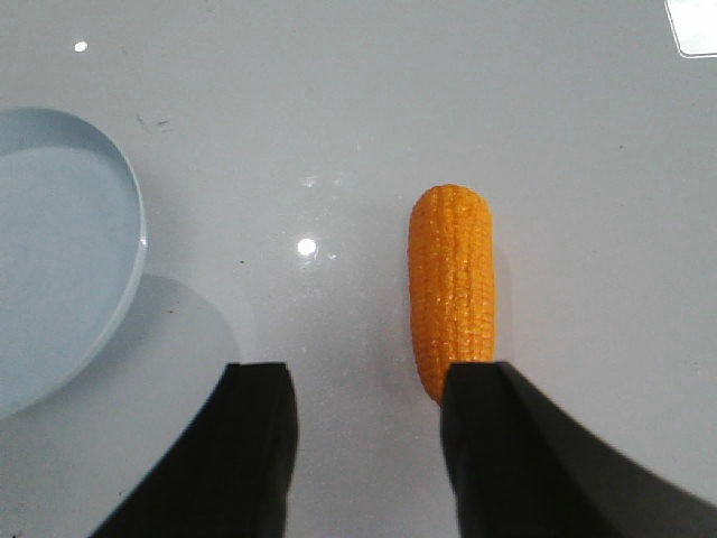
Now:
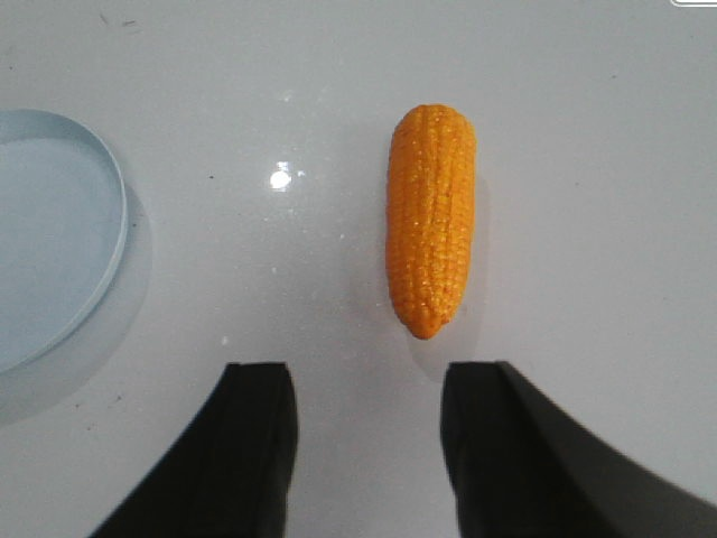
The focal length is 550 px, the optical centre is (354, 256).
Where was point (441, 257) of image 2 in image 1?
[466, 331]
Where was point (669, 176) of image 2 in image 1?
[684, 240]
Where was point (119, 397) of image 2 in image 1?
hidden
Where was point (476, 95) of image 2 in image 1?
[489, 172]
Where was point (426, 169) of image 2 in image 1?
[444, 247]
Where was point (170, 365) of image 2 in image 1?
hidden
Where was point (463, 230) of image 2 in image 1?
[485, 304]
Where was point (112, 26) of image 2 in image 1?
[148, 127]
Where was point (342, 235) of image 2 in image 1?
[367, 312]
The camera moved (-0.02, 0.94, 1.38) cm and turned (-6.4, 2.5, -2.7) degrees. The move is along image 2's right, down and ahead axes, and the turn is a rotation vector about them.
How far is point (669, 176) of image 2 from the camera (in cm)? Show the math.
Same point in image 1: (684, 240)
Lens distortion: small
Without the rotation = (684, 240) rotated by (6.4, -2.5, 2.7) degrees = (656, 194)
Shift in y = 194 - 176 = 18 px
Pixels from centre = 194 - 256 = -62 px
Depth = (focal length * move down - pixels from centre * move ahead) / shift = (550 * 0.94 - (-62) * 1.38) / 18 = (517 - (-85.56)) / 18 = 602.56 / 18 = 33.5 cm
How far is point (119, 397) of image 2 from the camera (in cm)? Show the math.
Same point in image 1: hidden, so can't triangulate
Depth by eye ~ 31.2 cm
